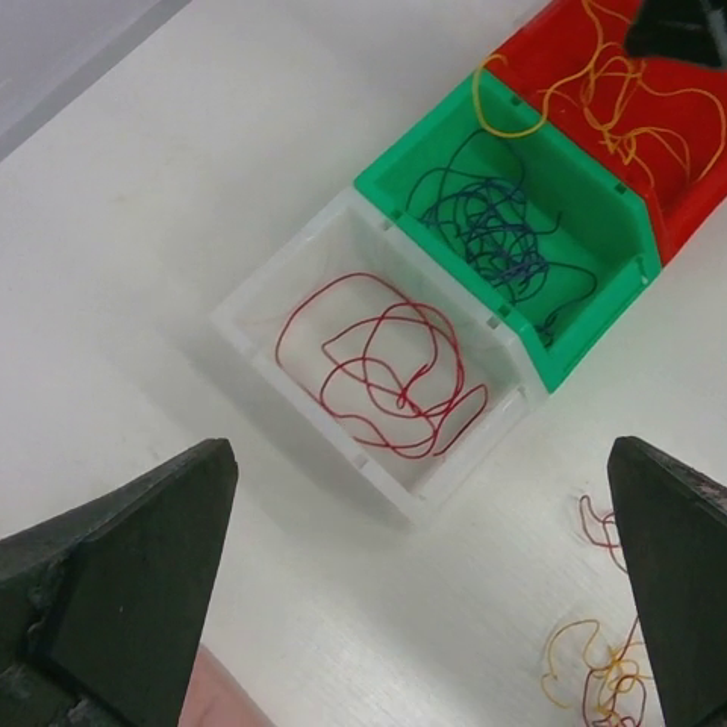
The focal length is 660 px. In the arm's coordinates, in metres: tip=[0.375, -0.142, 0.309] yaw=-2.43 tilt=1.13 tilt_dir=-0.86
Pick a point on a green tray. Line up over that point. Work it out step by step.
Green tray: at (603, 238)
Where the gripper would land: (419, 498)
Offset right in the image ≈ 0.127 m
Offset up in the image ≈ 0.175 m
Image right, in the arm's axes = (cos(yaw), sin(yaw)) = (cos(-2.43), sin(-2.43)) = (-0.757, -0.653)
Image up, in the arm's axes = (-sin(yaw), cos(yaw)) = (0.653, -0.757)
Move = offset right · image right + offset up · image up = 0.127 · (-0.757, -0.653) + 0.175 · (0.653, -0.757) = (0.018, -0.215) m
Goal = tip + move = (0.375, -0.142) + (0.018, -0.215) = (0.393, -0.357) m
Length of the move = √(0.018² + (-0.215)²) = 0.216 m
Lined up already (within 0.02 m)? 0.216 ≥ 0.02, so no
